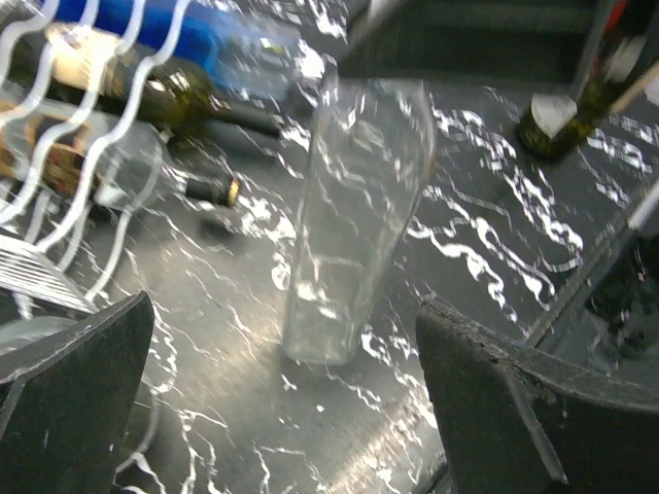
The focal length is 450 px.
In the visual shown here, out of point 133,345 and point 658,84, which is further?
point 658,84

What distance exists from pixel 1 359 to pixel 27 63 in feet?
1.421

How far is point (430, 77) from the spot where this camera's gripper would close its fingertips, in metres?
0.096

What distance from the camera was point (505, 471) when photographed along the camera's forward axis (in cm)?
9.2

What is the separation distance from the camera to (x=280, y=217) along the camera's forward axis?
0.454m

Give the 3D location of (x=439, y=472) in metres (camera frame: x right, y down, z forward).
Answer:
(0.091, 0.189, 0.379)

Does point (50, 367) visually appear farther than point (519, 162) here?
No

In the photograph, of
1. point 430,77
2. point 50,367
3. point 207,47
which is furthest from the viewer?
point 207,47

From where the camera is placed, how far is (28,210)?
40.7 centimetres

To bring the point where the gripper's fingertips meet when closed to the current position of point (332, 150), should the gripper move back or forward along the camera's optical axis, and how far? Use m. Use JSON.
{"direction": "forward", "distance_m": 0.043}

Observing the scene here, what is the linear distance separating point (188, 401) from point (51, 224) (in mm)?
218

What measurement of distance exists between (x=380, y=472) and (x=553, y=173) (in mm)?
388

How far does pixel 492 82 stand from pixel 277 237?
0.307 metres

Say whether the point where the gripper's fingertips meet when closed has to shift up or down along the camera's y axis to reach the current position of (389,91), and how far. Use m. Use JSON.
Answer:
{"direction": "up", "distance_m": 0.079}

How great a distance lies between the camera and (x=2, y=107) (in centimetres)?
36.3

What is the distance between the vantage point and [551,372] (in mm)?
89

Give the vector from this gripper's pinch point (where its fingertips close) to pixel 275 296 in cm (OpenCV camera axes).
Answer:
(-3.5, 2.8, 26.8)

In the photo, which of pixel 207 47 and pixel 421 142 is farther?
pixel 207 47

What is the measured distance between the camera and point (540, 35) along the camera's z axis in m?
0.146

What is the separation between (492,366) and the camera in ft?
0.318

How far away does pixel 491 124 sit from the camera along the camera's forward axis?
0.557 meters

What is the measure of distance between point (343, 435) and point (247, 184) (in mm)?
260

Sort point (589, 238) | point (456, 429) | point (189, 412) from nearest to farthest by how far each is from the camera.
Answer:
1. point (456, 429)
2. point (189, 412)
3. point (589, 238)

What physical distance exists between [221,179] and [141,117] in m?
0.119

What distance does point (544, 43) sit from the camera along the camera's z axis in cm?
14.8

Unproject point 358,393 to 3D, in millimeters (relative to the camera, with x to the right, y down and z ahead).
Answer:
(25, 129, 393)

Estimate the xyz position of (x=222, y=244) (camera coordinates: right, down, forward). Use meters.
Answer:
(-0.105, -0.003, 0.429)
